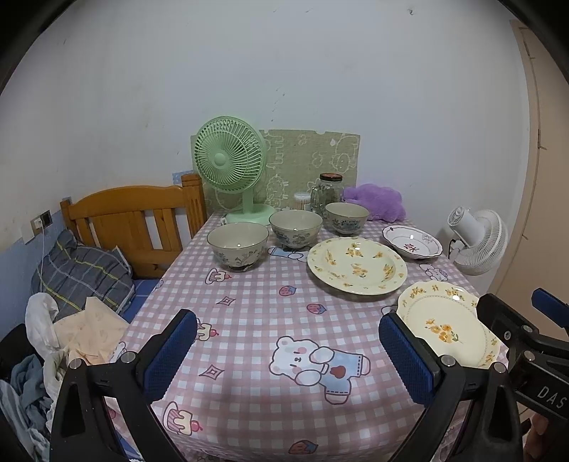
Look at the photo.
- How far away from the viewer does the deep yellow-flowered plate at <356, 265> sit? Give it in inches. A rough figure will do. Say it as you would aloud.
- eighteen inches
- Is a green fan visible?
- yes
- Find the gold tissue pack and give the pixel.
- not in the image
- Which has the larger depth value, the pink checked cloth at <270, 309> or pixel <223, 416>?
- the pink checked cloth at <270, 309>
